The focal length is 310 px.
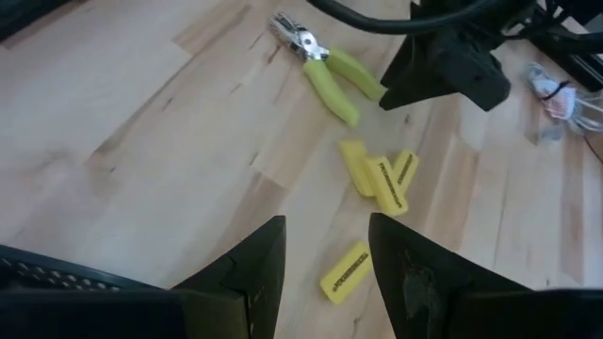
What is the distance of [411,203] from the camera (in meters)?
0.297

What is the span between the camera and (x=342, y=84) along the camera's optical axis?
0.318 meters

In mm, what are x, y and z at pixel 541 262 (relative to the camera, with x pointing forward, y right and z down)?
(336, 265, 100)

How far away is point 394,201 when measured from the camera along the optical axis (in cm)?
26.2

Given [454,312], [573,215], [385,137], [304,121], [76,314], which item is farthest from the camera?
[573,215]

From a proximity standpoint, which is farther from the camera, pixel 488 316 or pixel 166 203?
pixel 166 203

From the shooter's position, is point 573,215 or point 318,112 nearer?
point 318,112

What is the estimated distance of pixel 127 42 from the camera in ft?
0.807

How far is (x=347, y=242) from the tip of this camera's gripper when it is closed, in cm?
15.6

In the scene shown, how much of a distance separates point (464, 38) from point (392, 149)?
13.6 cm

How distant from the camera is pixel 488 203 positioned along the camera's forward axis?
33.8 cm

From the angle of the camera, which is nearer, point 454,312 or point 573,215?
point 454,312

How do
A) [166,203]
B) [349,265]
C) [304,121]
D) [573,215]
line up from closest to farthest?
[166,203], [349,265], [304,121], [573,215]

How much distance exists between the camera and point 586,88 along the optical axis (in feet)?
1.716

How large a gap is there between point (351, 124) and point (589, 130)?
1.322 ft

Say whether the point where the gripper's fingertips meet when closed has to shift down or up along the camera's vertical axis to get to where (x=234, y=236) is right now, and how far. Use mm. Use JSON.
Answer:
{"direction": "down", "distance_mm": 29}

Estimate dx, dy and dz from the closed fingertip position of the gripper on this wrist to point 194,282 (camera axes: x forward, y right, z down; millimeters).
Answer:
(-49, -32, 3)

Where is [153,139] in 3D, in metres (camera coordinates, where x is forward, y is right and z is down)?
(0.227, -0.113, -0.024)

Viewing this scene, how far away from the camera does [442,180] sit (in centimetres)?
32.3

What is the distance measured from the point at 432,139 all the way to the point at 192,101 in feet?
0.828

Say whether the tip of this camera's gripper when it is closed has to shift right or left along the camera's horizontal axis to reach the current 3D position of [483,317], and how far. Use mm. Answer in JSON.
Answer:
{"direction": "right", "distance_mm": 20}

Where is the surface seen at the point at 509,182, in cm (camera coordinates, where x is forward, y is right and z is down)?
(36.3, 24.7, 1.2)

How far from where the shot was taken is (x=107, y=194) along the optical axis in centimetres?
20.4

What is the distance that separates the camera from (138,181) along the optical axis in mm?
214

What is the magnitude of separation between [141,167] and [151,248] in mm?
58

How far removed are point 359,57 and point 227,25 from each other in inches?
5.70

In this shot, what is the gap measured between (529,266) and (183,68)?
401 millimetres
